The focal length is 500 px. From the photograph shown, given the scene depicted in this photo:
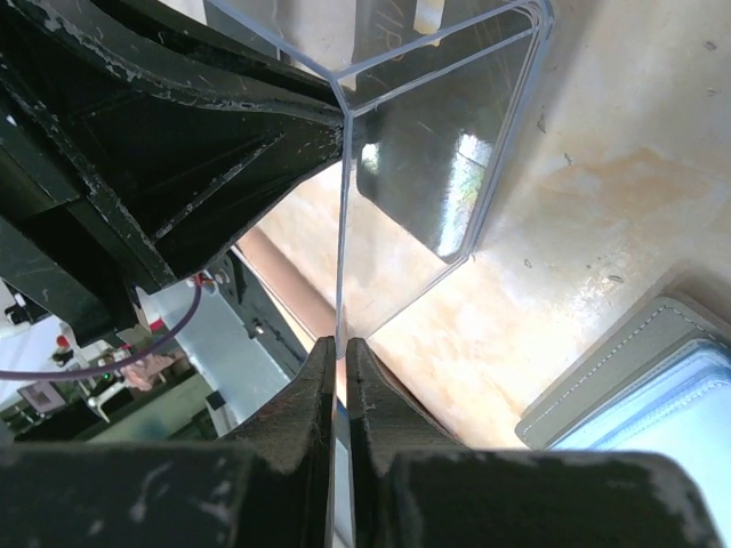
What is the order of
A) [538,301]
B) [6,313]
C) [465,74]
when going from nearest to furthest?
1. [465,74]
2. [538,301]
3. [6,313]

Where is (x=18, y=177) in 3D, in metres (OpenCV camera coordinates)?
(-0.066, -0.018, 0.092)

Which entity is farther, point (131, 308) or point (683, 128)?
point (131, 308)

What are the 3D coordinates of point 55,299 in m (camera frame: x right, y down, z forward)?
(-0.072, 0.006, 0.113)

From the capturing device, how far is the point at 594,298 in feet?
0.47

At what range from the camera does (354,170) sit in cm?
11.5

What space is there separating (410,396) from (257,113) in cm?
19.2

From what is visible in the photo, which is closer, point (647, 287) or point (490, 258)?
point (647, 287)

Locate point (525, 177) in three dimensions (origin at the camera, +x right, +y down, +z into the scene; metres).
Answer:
(0.046, -0.027, 0.141)

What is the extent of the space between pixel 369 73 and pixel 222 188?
5.5 cm

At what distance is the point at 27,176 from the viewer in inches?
3.66

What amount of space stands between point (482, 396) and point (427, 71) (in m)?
0.15

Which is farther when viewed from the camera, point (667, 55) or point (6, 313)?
point (6, 313)

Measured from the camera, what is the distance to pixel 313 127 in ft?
0.46

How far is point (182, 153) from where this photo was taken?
12.1 cm

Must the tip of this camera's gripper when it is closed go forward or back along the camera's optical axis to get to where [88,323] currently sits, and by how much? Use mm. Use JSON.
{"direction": "back", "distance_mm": 24}

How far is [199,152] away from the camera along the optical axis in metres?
0.12

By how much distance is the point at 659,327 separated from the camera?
127 mm

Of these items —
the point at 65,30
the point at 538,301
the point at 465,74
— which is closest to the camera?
the point at 65,30

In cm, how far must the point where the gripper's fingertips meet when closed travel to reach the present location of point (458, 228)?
5.4

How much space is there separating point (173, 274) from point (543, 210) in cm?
10.7

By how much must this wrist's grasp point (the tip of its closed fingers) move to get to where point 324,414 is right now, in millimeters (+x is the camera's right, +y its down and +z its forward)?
(-1, 4, -59)

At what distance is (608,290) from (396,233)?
0.202ft

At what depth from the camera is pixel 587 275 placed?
0.467 ft

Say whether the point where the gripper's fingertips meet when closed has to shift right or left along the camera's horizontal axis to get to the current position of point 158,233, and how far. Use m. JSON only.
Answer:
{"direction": "left", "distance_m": 0.048}

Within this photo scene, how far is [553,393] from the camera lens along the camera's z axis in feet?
0.57

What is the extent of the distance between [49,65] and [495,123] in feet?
0.34
